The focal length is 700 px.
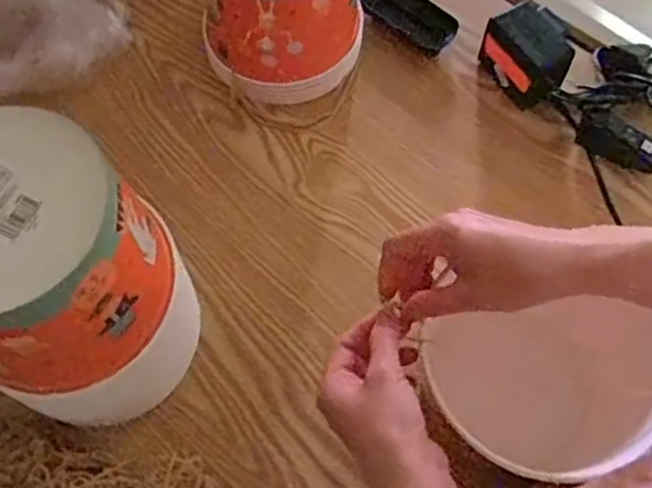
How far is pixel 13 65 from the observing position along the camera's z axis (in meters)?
0.656

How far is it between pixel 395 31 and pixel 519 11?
0.413 ft

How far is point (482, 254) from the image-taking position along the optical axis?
441 mm

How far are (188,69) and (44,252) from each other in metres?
0.399

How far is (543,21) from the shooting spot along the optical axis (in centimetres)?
65.8

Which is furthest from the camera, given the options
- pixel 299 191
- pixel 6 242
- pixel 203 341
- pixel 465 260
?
pixel 299 191

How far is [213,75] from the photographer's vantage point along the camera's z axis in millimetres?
726

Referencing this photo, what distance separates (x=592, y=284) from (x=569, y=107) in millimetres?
293

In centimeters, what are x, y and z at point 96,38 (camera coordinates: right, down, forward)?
(-23.4, -20.9, 68.3)

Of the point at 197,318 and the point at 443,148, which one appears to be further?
the point at 443,148

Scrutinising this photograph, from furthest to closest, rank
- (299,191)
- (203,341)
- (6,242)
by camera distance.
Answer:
1. (299,191)
2. (203,341)
3. (6,242)

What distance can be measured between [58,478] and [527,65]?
1.742 feet

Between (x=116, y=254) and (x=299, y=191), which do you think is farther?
(x=299, y=191)

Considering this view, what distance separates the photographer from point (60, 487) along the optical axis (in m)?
0.514

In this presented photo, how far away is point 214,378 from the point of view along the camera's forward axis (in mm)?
595

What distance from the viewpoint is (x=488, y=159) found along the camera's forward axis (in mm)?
688

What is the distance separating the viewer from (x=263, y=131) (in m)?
0.688

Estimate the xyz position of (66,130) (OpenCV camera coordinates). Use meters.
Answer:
(-0.156, -0.068, 0.408)

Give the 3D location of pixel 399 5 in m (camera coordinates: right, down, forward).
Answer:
(0.078, -0.253, 0.723)

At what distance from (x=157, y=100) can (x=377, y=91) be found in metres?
0.225

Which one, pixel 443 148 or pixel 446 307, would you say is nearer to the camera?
pixel 446 307

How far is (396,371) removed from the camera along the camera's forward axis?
433 millimetres

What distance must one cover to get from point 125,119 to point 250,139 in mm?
128
